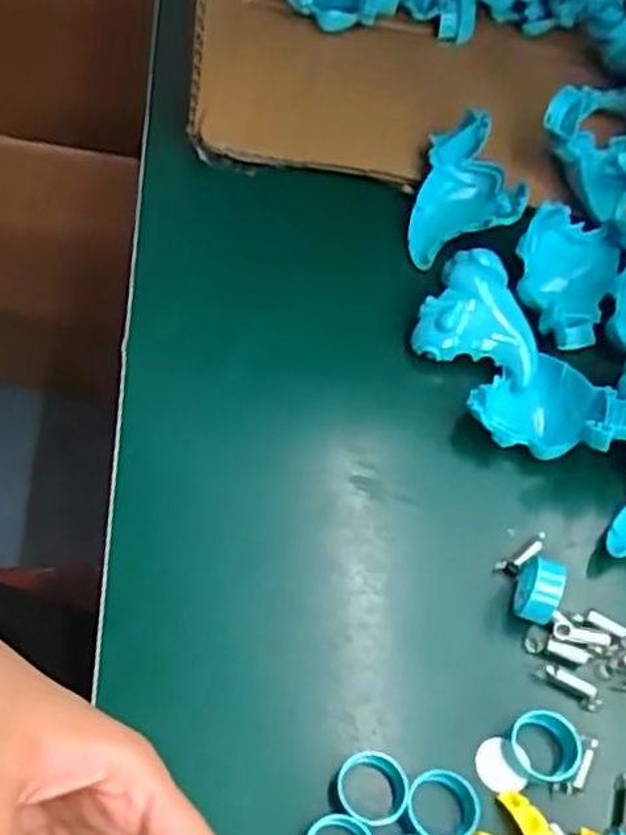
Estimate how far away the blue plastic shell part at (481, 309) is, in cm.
37.7
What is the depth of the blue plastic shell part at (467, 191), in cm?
40.0
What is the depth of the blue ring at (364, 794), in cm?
30.2
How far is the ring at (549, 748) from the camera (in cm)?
30.9
